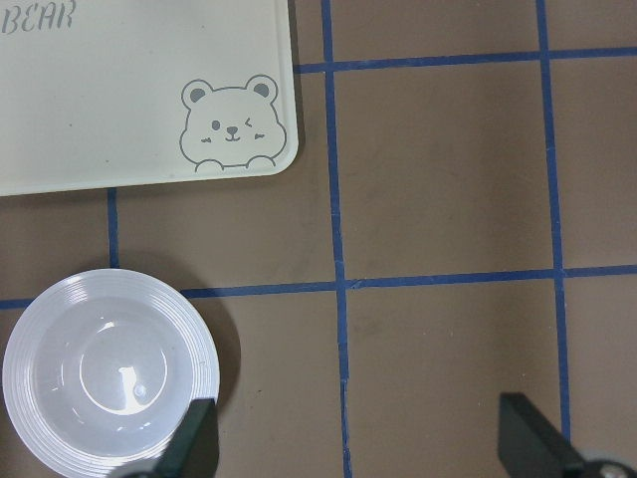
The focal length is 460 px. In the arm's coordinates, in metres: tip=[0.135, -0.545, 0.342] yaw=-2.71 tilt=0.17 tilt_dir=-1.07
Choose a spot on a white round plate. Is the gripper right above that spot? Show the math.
White round plate: at (111, 354)
Where the gripper would land: (337, 315)
Offset right in the picture ~ -0.244 m
Offset up in the picture ~ -0.038 m
Picture right, in the arm's axes = (cos(yaw), sin(yaw)) = (cos(-2.71), sin(-2.71)) = (-0.908, -0.418)
Picture up, in the arm's axes = (-sin(yaw), cos(yaw)) = (0.418, -0.908)
Move = offset right * picture right + offset up * picture up = -0.244 * (-0.908, -0.418) + (-0.038) * (0.418, -0.908) = (0.206, 0.136) m
New position = tip + move = (0.135, -0.545) + (0.206, 0.136) = (0.341, -0.409) m
Distance to move = sqrt(0.206**2 + 0.136**2) = 0.247 m
Lined up (within 0.02 m)? 0.247 >= 0.02, so no
